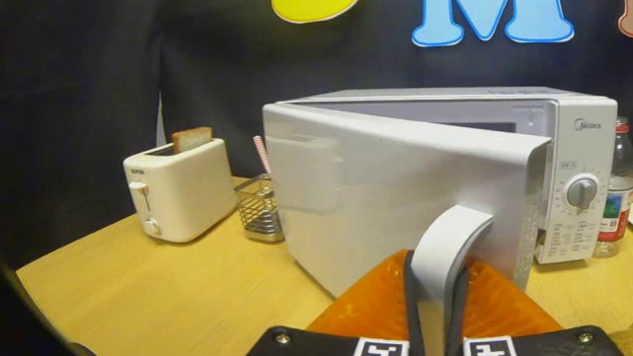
For point (475, 170) versus point (241, 47), the deeper object is point (241, 47).
Looking through the camera, the white boxy microwave at (486, 154) is about 110 mm away.
The depth of point (580, 108) is 228 mm.
The depth of point (549, 11) is 423 mm.
The depth of point (600, 143) is 230 mm.
